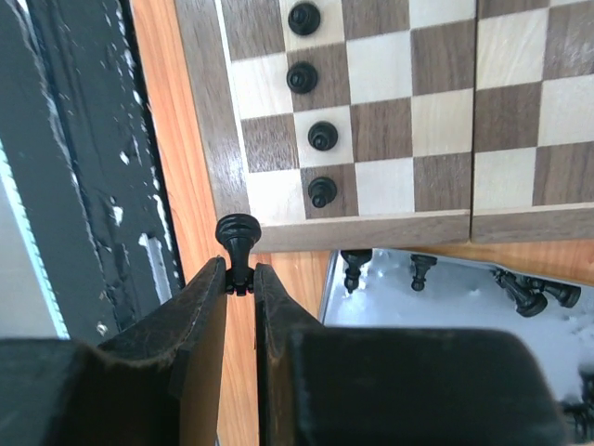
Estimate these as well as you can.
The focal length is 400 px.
viewer distance to the spot at pixel column 196, row 339 (m): 0.076
3D distance between the spot at pixel column 148, row 66 and the tin at column 470, row 288 (m): 0.246
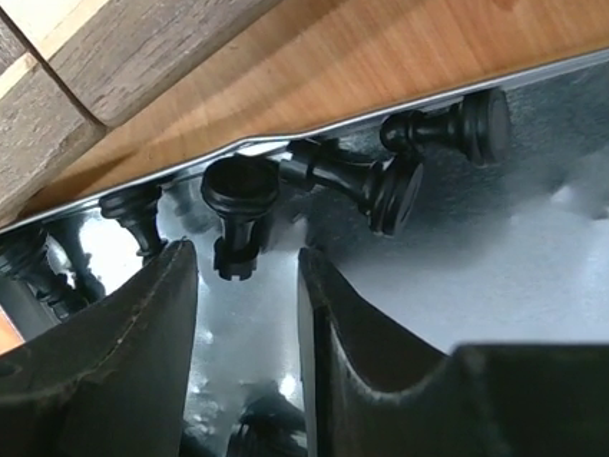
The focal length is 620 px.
viewer distance to the shiny tin at column 601, row 204 (m): 0.129
3D distance between the shiny tin at column 601, row 204 and the spot at pixel column 371, row 22 (m): 0.060
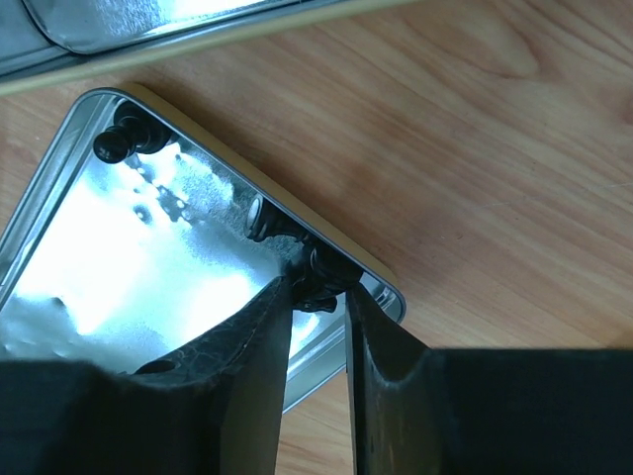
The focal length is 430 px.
viewer distance to the shiny tin at column 136, row 267 (m): 0.158
3D distance between the spot at pixel column 564, row 292 and the shiny tin at column 136, row 267 (m): 0.155
